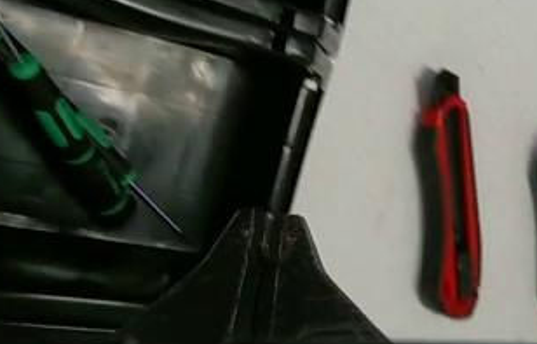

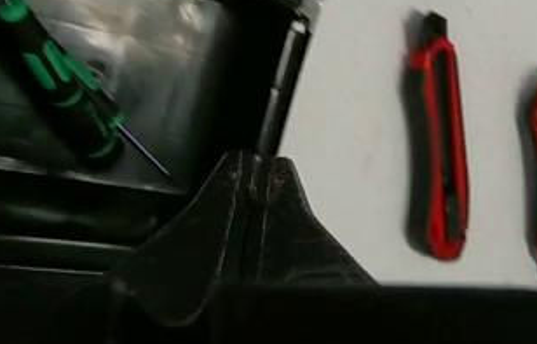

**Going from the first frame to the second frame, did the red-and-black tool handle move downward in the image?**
No

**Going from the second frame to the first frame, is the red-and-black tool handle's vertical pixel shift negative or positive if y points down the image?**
Positive

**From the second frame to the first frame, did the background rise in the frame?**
No

